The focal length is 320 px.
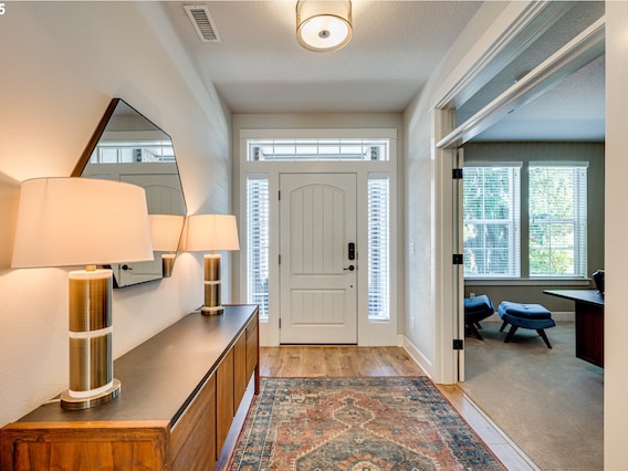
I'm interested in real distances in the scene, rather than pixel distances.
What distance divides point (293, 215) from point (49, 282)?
2773mm

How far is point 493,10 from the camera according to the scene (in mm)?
1950

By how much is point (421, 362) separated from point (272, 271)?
1.83 meters

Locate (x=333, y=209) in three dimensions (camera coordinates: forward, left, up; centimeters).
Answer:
(376, -22, 30)

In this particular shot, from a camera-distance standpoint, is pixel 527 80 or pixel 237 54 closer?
pixel 527 80

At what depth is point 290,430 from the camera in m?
2.09

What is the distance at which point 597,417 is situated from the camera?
7.40 ft

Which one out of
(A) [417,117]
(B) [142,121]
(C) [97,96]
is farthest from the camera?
(A) [417,117]

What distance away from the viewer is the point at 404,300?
12.3 ft

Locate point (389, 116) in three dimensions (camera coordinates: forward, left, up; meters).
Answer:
(3.79, -0.89, 1.40)

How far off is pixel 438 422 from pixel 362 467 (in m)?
0.72

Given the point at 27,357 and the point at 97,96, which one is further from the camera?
the point at 97,96

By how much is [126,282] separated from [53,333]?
1.36ft

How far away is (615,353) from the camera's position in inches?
46.8

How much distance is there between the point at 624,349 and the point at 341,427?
5.23 ft

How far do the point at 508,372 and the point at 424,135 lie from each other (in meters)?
2.36

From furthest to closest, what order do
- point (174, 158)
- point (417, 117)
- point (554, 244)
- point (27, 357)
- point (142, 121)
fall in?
point (554, 244) → point (417, 117) → point (174, 158) → point (142, 121) → point (27, 357)

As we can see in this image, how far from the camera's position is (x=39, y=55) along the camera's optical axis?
108cm

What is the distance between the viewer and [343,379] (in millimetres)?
2857

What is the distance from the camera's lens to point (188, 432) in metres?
1.10

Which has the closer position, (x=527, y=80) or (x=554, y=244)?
(x=527, y=80)

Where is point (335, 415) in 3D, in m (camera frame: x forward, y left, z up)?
(2.28, -0.15, -1.27)

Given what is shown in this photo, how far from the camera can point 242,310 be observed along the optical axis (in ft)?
7.77
